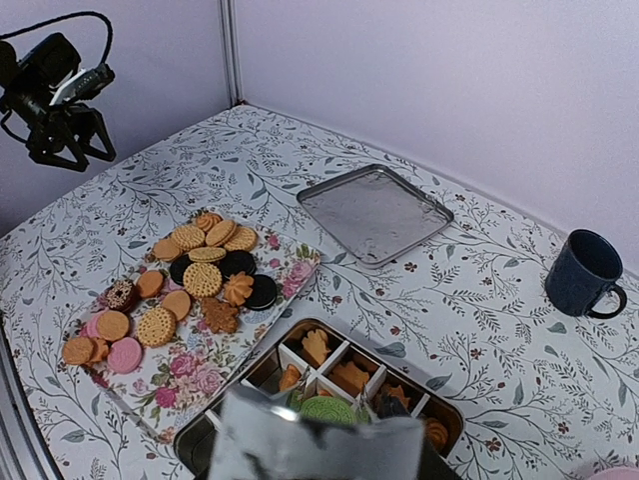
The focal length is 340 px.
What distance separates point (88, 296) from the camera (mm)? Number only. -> 385
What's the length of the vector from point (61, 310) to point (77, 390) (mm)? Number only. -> 132
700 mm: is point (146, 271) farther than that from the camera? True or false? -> False
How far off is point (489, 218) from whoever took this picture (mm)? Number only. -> 504
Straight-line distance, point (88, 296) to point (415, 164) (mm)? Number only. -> 597
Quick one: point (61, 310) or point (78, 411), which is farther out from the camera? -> point (61, 310)
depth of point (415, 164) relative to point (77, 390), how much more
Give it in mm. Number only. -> 338
